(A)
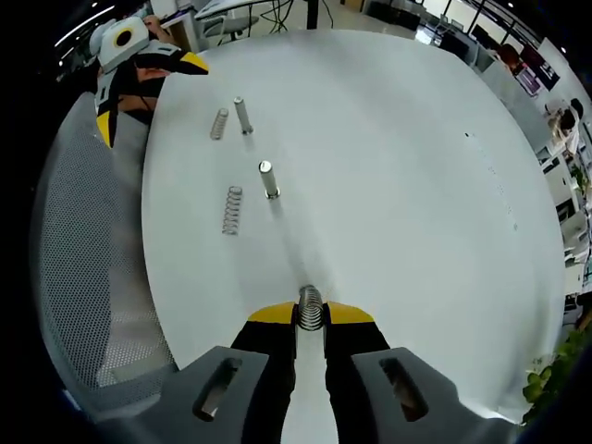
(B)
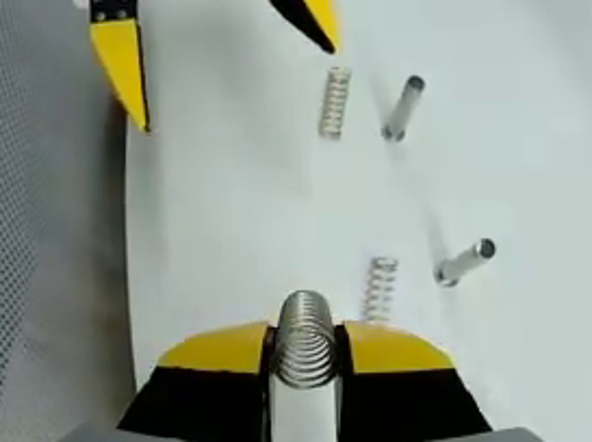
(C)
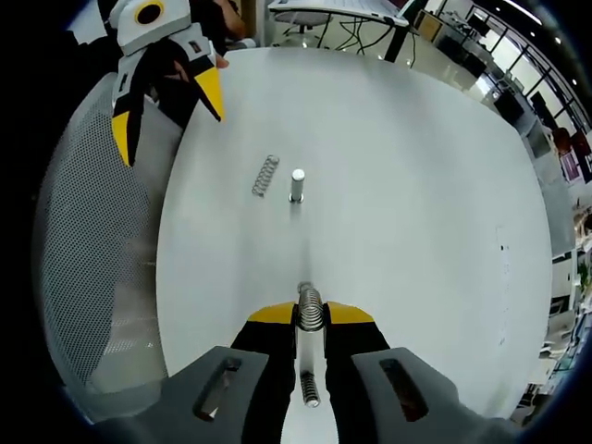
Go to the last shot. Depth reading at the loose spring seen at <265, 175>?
The camera sees the loose spring seen at <265, 175> at a depth of 231 mm.
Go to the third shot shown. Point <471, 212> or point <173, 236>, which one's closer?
Between point <173, 236> and point <471, 212>, the lens is nearest to point <173, 236>.
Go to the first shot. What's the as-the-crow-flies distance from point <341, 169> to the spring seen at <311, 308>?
Between point <341, 169> and the spring seen at <311, 308>, the distance is 168 mm.
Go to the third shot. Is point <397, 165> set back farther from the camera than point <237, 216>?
yes
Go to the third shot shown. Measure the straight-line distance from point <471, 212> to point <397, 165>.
Measured point to point, point <471, 212> and point <397, 165> are 170 mm apart.
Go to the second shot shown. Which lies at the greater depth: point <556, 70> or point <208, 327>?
When point <556, 70> and point <208, 327> are compared by camera distance, the farther is point <556, 70>.
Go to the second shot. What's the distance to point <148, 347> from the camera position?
In camera coordinates, point <148, 347> has a depth of 249 mm.
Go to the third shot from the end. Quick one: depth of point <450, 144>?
Measured from the camera, point <450, 144> is 259 mm away.
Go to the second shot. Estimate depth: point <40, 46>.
Looking through the camera, point <40, 46> is about 246 mm away.
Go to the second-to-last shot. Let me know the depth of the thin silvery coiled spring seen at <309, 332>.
In camera coordinates, the thin silvery coiled spring seen at <309, 332> has a depth of 123 mm.
